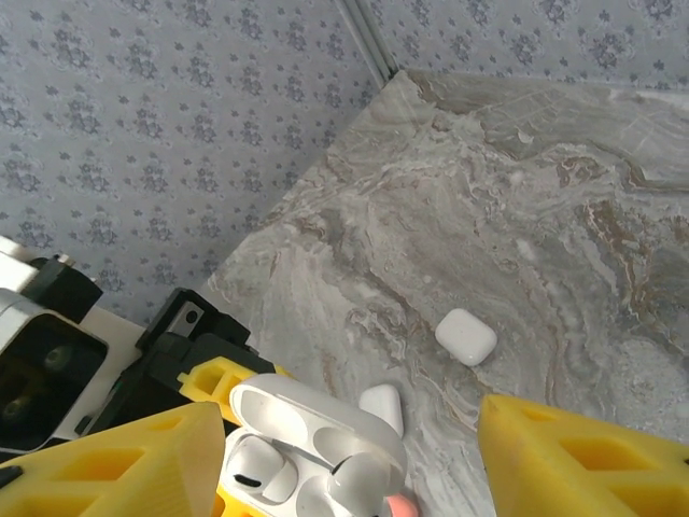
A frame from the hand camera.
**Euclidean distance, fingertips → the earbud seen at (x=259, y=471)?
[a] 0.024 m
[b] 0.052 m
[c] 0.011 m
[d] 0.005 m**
[b]

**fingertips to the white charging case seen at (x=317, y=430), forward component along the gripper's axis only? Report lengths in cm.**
2.1 cm

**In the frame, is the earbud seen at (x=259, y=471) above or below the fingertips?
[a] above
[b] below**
[b]

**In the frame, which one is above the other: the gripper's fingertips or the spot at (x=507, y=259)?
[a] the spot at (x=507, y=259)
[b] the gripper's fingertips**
[a]

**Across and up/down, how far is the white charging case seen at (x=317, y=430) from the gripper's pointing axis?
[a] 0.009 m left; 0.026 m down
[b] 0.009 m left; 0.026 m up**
[a]

